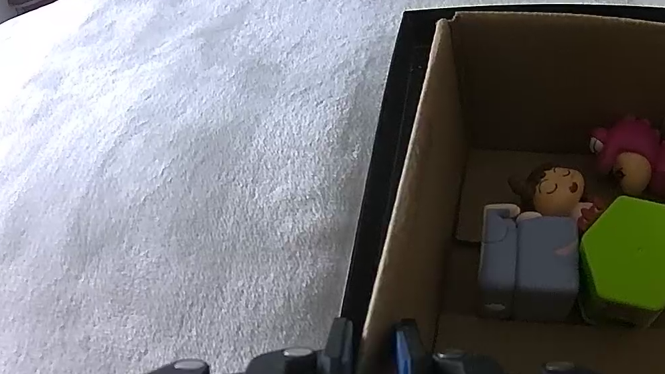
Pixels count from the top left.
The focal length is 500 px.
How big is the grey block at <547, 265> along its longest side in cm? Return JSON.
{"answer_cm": 4.5}

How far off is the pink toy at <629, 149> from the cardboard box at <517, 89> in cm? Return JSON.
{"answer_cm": 6.6}

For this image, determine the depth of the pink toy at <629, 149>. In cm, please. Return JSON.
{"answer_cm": 22.8}

